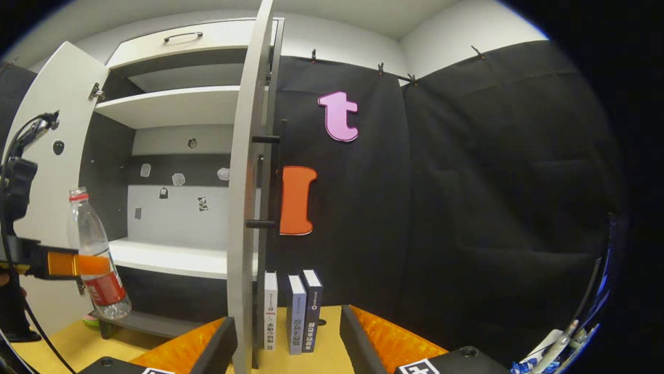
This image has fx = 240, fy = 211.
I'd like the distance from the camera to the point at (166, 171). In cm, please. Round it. I'd estimate 64 centimeters.
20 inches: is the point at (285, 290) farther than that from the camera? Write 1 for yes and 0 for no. 1
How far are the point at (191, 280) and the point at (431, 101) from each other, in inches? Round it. ~56 inches
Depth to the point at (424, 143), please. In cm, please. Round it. It's roughly 105 centimeters from the lens.
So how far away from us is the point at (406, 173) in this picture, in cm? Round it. It's about 108 centimeters away.
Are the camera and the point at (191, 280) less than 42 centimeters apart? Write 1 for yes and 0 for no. 0
